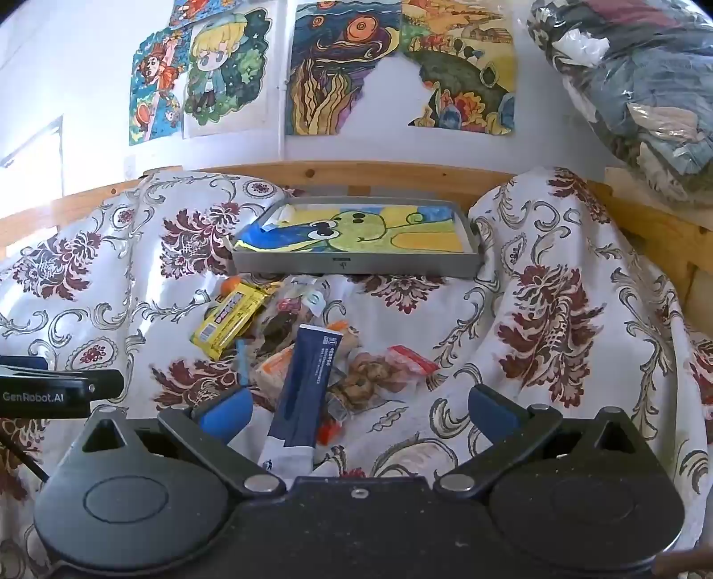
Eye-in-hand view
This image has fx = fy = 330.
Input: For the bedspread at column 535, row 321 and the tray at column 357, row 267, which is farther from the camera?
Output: The tray.
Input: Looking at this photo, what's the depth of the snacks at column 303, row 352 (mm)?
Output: 310 millimeters.
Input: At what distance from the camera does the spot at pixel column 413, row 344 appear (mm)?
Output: 380 millimeters.
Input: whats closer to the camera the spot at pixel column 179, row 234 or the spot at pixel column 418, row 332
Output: The spot at pixel column 418, row 332.
